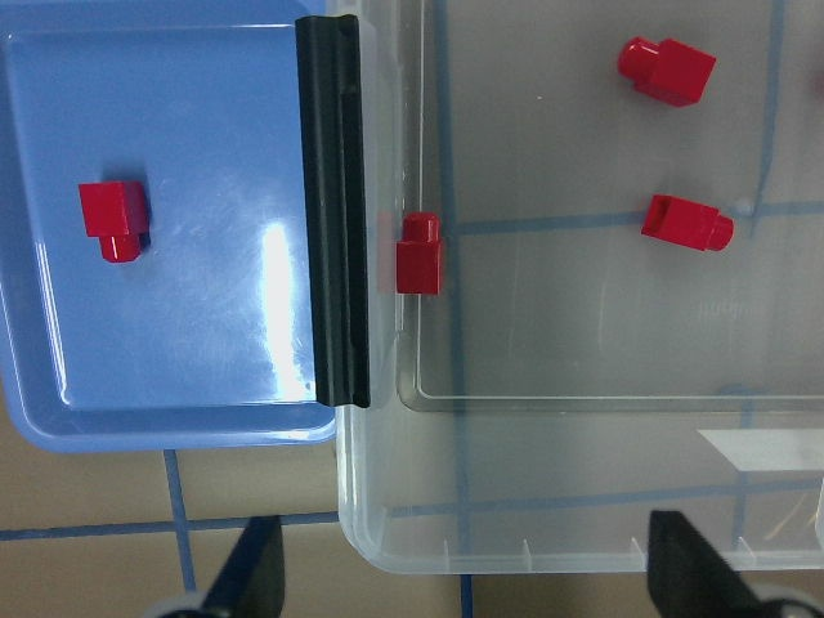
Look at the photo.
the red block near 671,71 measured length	61 mm
